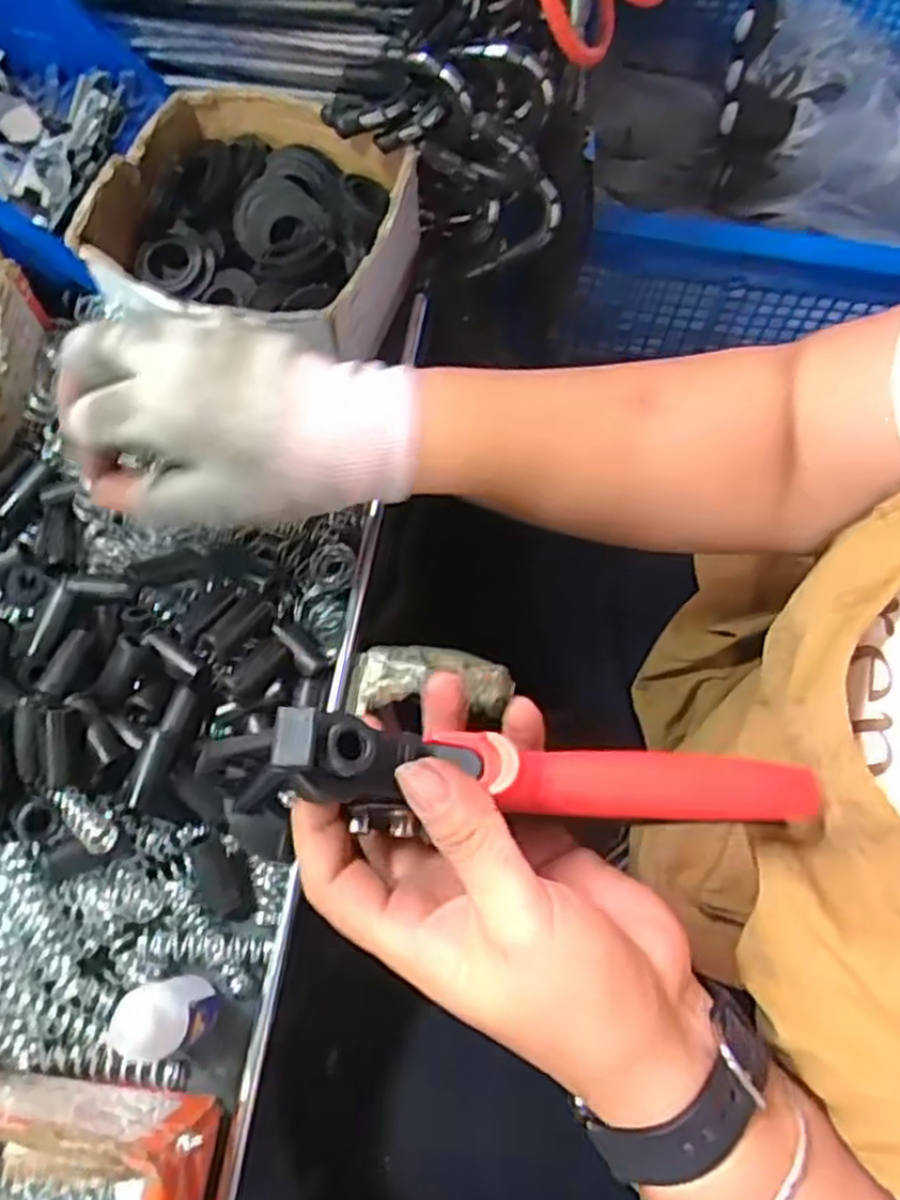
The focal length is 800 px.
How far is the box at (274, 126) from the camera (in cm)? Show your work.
Endpoints: (96, 177), (407, 290)
True span: about 18.0 cm
Span in the image = sqrt((407 - 96)^2 + (290 - 177)^2) = 331 px
Distance from the camera = focal length * true span / span in the image = 800 * 18.0 / 331 = 43.5 cm
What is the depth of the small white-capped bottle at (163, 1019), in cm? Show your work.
Endpoints: (109, 1047), (212, 986)
True span: about 4.6 cm
Span in the image = sqrt((212 - 109)^2 + (1047 - 986)^2) = 120 px
Distance from the camera = focal length * true span / span in the image = 800 * 4.6 / 120 = 30.7 cm
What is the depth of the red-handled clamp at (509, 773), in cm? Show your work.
Endpoints: (200, 753), (821, 813)
True span: about 20.6 cm
Span in the image = sqrt((821 - 200)^2 + (813 - 753)^2) = 624 px
Distance from the camera = focal length * true span / span in the image = 800 * 20.6 / 624 = 26.4 cm
